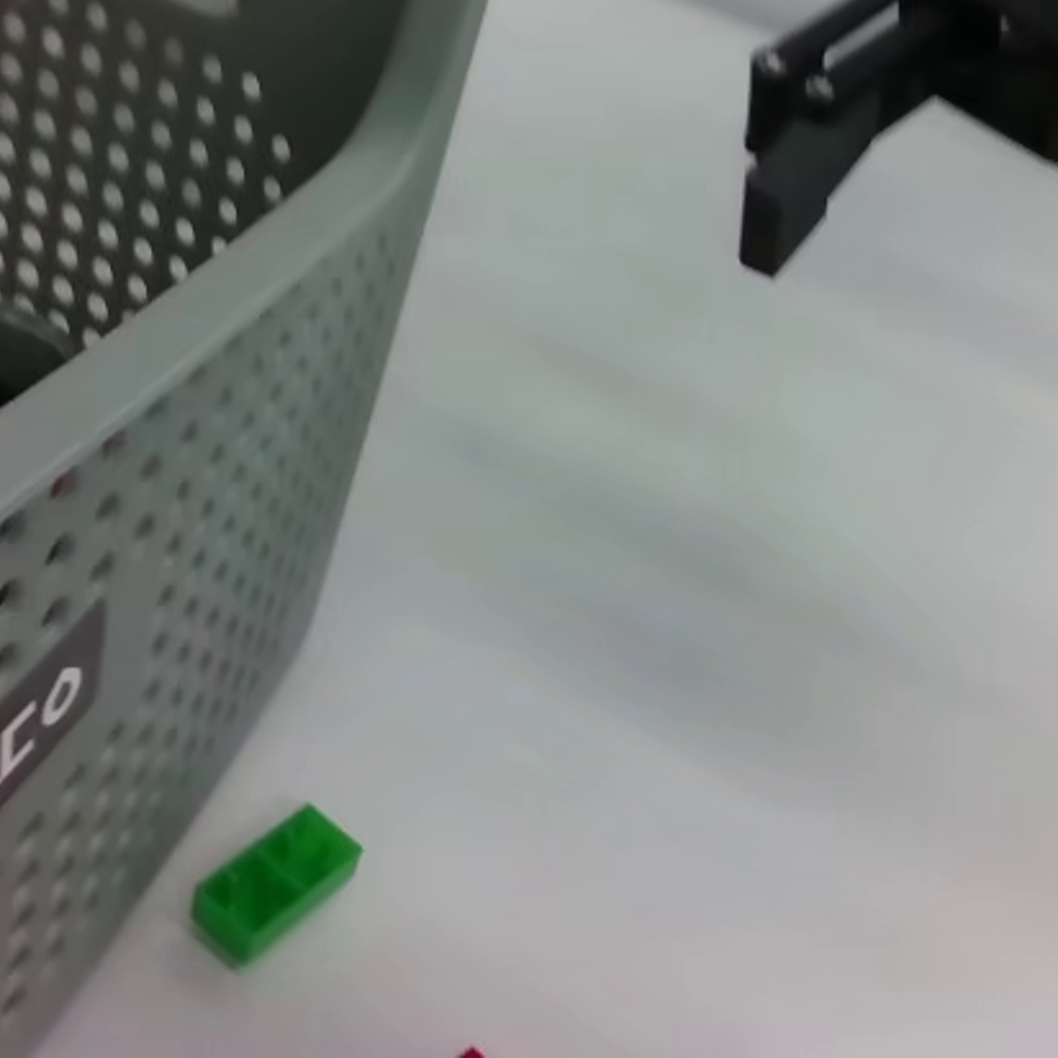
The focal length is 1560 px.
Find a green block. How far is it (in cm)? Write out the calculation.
Position in the image: (276, 884)
Endpoints: (201, 941), (337, 826)
Span in pixels = √((337 − 201)² + (941 − 826)²) = 178 px
Real span ≈ 3.5 cm
Distance from the camera = focal length × real span / span in pixels = 1560 × 3.5 / 178 = 30.7 cm
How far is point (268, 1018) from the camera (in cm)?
29.2
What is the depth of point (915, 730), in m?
0.401
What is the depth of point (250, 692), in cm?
31.0
